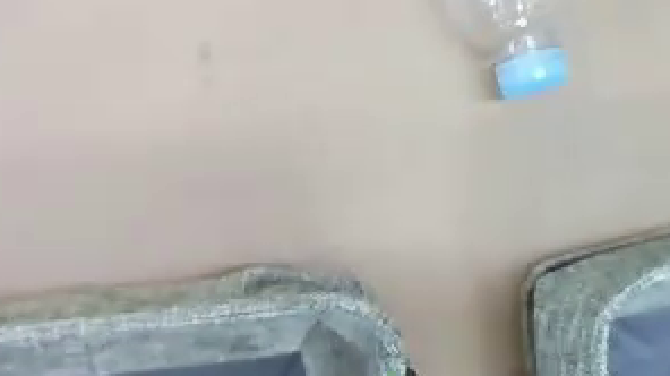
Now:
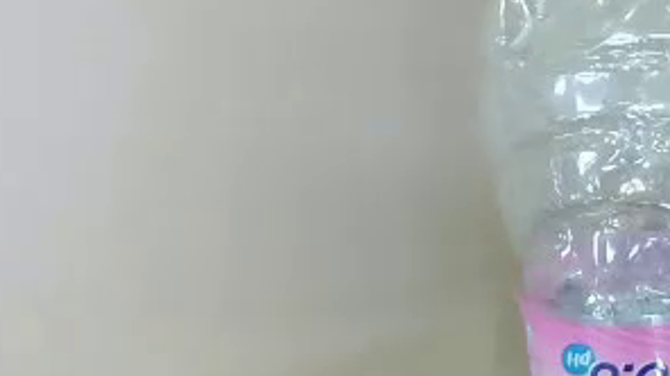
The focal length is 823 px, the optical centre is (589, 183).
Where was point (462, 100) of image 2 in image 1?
out of view
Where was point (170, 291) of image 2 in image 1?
out of view
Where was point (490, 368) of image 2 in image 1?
out of view
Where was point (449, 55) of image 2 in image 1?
out of view
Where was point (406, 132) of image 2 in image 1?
out of view
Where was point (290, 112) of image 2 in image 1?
out of view
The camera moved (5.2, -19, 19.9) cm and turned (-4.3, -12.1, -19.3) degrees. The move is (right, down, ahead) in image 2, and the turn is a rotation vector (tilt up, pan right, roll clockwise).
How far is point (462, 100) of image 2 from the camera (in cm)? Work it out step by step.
Same point in image 1: out of view, so can't triangulate
Depth: about 16.2 cm
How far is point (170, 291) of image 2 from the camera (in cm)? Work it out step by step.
Same point in image 1: out of view, so can't triangulate
Depth: about 16.0 cm
